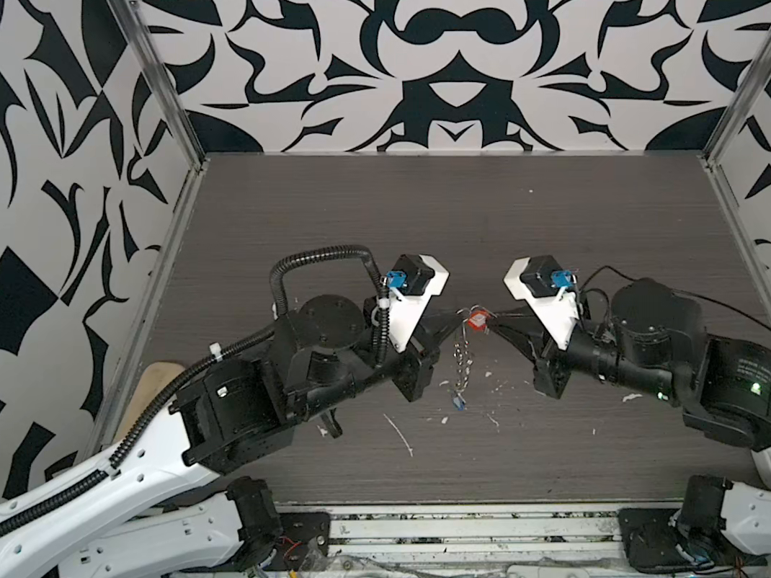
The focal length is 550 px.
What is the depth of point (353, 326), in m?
0.456
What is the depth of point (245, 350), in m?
0.498
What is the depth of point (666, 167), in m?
1.231
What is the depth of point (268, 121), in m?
1.204
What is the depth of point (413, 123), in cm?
122.0
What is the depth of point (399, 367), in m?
0.543
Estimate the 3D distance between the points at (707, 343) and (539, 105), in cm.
77.1
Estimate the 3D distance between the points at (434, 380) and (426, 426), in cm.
35.2
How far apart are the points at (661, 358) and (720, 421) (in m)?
0.065
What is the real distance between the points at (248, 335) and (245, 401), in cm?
6.1
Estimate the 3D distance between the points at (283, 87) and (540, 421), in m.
0.813
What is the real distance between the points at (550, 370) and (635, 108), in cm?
83.1
